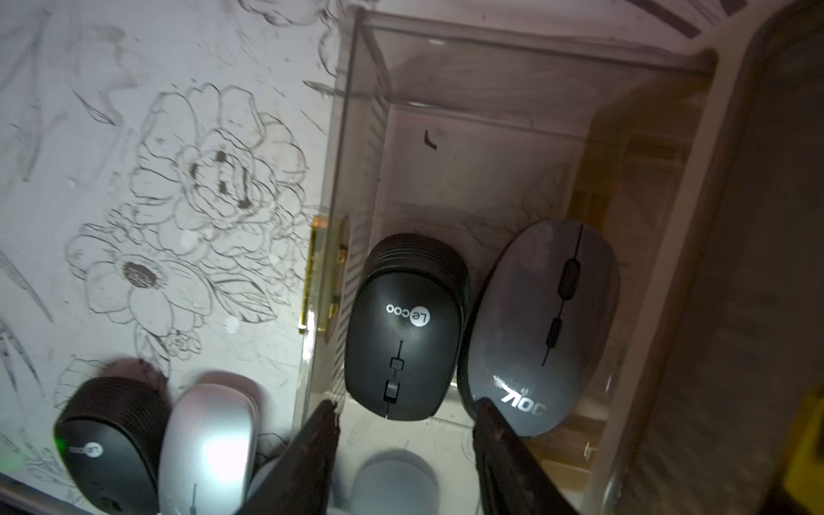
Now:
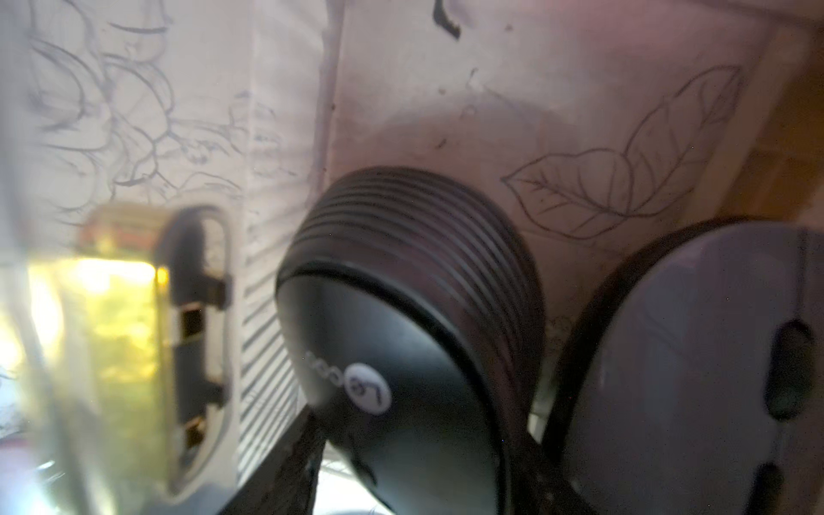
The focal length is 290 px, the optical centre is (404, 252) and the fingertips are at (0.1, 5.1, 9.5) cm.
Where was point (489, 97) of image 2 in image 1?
[450, 187]
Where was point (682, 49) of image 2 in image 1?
[539, 158]
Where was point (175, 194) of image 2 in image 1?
[301, 241]
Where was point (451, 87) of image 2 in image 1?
[431, 184]
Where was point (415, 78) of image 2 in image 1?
[415, 178]
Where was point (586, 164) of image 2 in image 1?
[503, 213]
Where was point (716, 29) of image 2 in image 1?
[555, 147]
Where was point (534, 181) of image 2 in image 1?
[478, 223]
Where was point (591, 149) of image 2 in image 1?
[504, 206]
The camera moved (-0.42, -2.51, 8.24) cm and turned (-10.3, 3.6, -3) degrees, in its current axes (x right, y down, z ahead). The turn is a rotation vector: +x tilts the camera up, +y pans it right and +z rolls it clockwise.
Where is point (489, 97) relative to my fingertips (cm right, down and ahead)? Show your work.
In image 1: (450, 187)
Lens distortion: small
With the camera's turn undone = (450, 187) rotated by (10.3, -3.6, 3) degrees = (438, 132)
Shift in x = 438 - 489 = -51 px
Pixels from centre = 438 - 404 = 34 px
Depth = (focal length * move right - pixels from centre * move ahead) / shift = (290 * (-0.42) - 34 * 8.24) / (-51) = (-121.8 - 280.16) / (-51) = -401.96 / (-51) = 7.9 cm
Right of the camera ~ 2.3 cm
Down from the camera ~ -3.9 cm
Offset = (right, down, depth) - fingertips = (2.3, -3.9, 7.9) - (0.1, 5.1, 9.5) = (2.2, -9.0, -1.6) cm
Between the fingers? no
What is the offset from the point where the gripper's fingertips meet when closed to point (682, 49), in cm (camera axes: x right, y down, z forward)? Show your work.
In image 1: (539, 158)
Lens distortion: small
With the camera's turn undone = (539, 158) rotated by (10.3, -3.6, 3) degrees = (533, 107)
Shift in x = 533 - 682 = -149 px
Pixels from centre = 533 - 404 = 129 px
Depth = (focal length * move right - pixels from centre * move ahead) / shift = (290 * (-0.42) - 129 * 8.24) / (-149) = (-121.8 - 1062.96) / (-149) = -1184.76 / (-149) = 8.0 cm
Right of the camera ~ 7.7 cm
Down from the camera ~ -5.3 cm
Offset = (right, down, depth) - fingertips = (7.7, -5.3, 8.0) - (0.1, 5.1, 9.5) = (7.6, -10.4, -1.5) cm
Between the fingers? no
